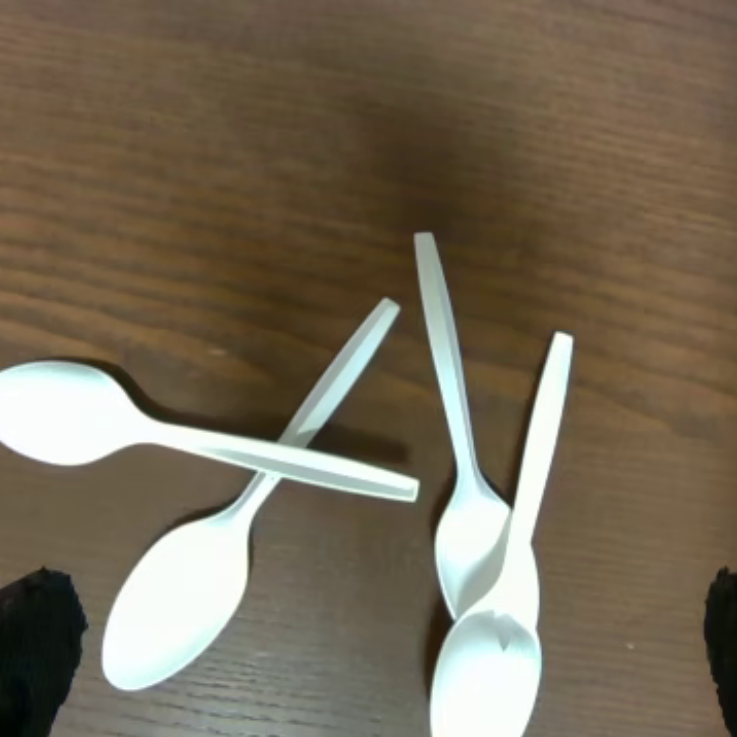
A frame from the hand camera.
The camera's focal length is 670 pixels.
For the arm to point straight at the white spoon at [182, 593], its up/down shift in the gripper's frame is 4 in down.
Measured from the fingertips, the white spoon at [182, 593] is 6 in away.
